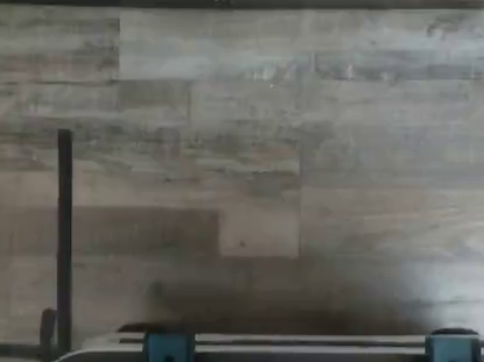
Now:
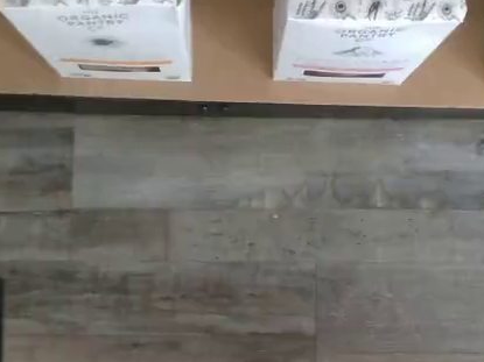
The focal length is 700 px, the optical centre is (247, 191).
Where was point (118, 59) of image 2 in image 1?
out of view
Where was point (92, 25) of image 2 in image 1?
out of view
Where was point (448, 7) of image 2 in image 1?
out of view
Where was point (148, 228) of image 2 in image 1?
[176, 94]
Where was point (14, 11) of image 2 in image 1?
out of view
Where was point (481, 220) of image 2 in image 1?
[428, 88]
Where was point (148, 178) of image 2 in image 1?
[175, 57]
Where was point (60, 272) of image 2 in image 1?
[111, 127]
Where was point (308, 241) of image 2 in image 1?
[295, 104]
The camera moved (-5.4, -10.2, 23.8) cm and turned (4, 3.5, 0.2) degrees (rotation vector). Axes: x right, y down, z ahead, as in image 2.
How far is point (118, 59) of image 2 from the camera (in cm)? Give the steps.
Match in image 1: out of view, so can't triangulate
Estimated depth ≈ 58.1 cm
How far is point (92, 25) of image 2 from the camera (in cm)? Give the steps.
Match in image 1: out of view, so can't triangulate
Estimated depth ≈ 50.0 cm
